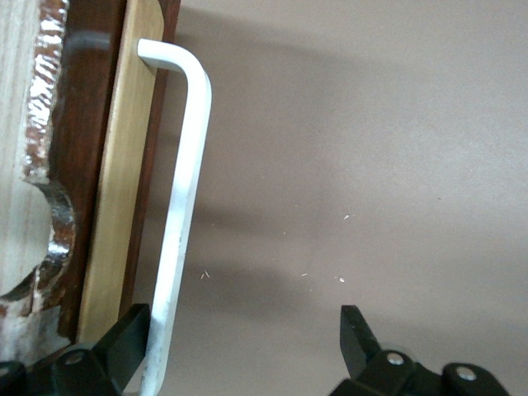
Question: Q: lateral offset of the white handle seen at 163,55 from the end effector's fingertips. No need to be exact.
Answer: For the white handle seen at 163,55: 3 cm to the left.

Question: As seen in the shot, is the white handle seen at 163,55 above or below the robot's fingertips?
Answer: In the shot, the white handle seen at 163,55 is above the robot's fingertips.

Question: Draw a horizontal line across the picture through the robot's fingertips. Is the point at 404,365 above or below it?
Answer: The point at 404,365 appears below the robot's fingertips in the picture.

